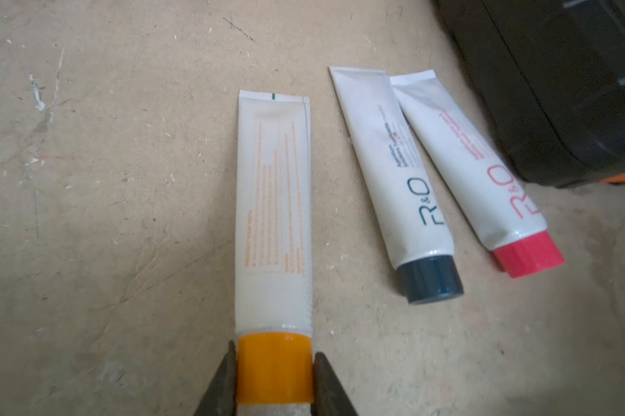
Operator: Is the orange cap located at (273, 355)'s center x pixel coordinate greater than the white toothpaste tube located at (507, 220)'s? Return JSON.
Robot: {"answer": "no"}
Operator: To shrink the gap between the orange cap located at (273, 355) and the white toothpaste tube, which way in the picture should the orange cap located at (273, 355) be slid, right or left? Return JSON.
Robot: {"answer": "right"}
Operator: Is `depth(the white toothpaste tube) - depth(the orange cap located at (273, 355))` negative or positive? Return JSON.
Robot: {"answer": "positive"}
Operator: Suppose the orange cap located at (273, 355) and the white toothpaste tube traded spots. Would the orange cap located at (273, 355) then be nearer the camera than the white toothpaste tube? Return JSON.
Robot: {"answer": "no"}
